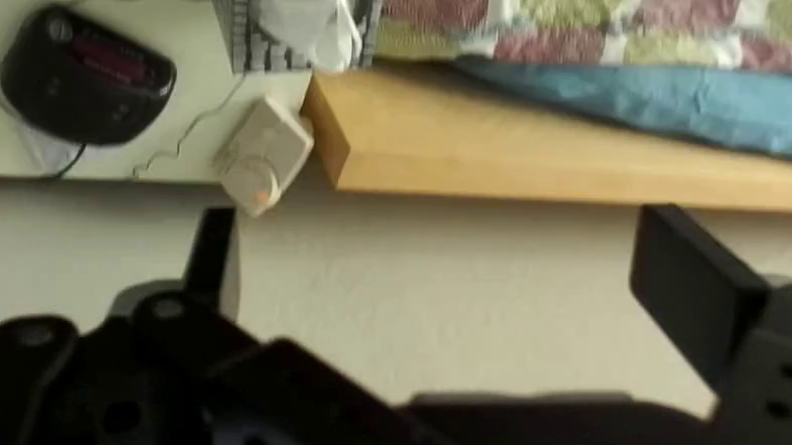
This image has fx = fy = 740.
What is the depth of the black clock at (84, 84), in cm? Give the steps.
Actual size: about 13.9 cm
Edges: (10, 46), (154, 120)
Apparent size = sqrt((154 - 10)^2 + (120 - 46)^2) = 162 px
Depth = focal length * actual size / apparent size = 740 * 13.9 / 162 = 63.5 cm
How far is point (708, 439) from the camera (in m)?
0.078
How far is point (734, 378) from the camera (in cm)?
9.2
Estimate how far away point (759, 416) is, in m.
0.084
